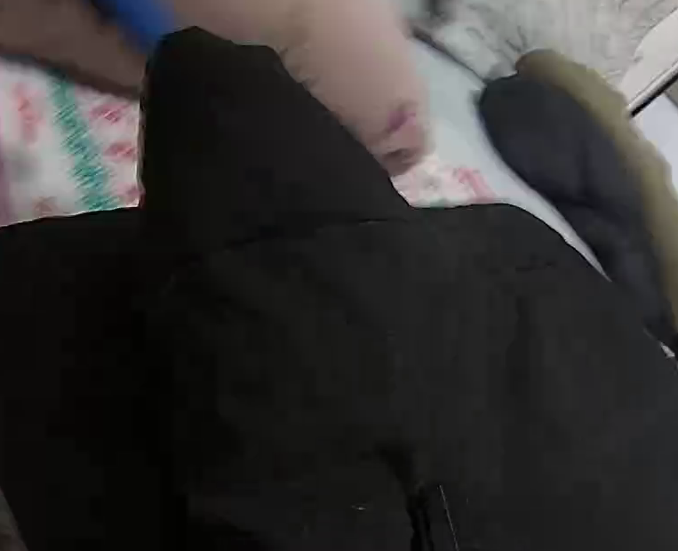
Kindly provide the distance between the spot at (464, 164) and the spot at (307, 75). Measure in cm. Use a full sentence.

The real-world distance between the spot at (464, 164) and the spot at (307, 75) is approximately 32.9 cm.

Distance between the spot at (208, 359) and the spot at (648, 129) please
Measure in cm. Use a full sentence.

The vector from the spot at (208, 359) to the spot at (648, 129) has a length of 219.1 cm.

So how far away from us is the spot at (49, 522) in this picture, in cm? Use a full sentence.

The estimated depth of the spot at (49, 522) from the camera is 10.5 cm.

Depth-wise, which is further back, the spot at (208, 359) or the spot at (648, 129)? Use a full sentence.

As for the spot at (208, 359) and the spot at (648, 129), the farther away is the spot at (648, 129).

